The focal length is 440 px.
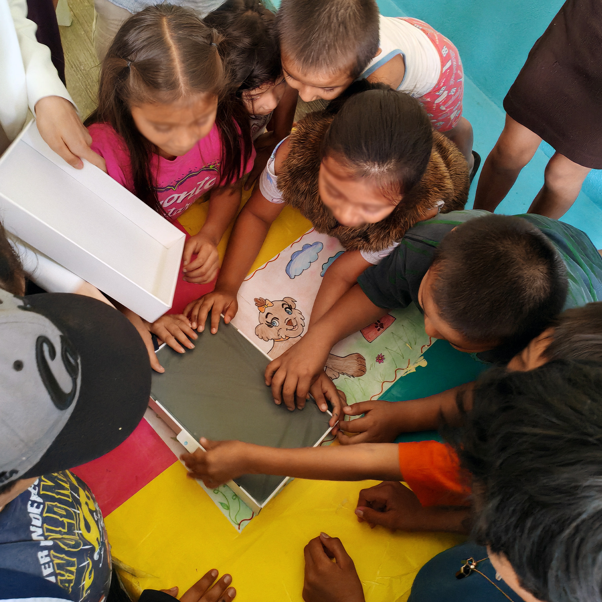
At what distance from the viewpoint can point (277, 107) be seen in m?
1.03

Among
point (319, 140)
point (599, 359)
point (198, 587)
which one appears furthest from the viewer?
point (319, 140)

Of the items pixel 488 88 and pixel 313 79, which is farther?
pixel 488 88

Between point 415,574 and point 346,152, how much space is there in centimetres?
67

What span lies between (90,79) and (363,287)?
987 mm

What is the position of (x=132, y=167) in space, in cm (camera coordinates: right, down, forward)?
(-30, -24, 77)

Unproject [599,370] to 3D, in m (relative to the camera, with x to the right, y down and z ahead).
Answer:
(0.30, 0.07, 0.44)

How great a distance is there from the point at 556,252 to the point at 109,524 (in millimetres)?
785

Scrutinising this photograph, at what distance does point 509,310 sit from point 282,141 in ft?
1.69

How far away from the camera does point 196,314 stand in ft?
2.68

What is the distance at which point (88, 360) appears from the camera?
1.32ft

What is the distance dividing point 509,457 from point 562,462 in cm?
5

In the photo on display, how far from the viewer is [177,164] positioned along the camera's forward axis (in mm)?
827

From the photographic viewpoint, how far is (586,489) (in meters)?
0.37

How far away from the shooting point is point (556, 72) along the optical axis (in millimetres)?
879

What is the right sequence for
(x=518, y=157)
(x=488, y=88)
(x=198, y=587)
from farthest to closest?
1. (x=488, y=88)
2. (x=518, y=157)
3. (x=198, y=587)

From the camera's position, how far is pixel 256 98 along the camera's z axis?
852mm

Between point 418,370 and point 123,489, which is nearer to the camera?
point 123,489

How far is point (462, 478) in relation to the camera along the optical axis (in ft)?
1.82

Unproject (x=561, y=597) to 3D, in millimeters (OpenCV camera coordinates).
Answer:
(230, 262, 385)

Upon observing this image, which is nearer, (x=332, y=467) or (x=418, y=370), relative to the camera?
(x=332, y=467)

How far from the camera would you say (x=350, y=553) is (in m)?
0.70

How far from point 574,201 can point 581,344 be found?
29.8 inches
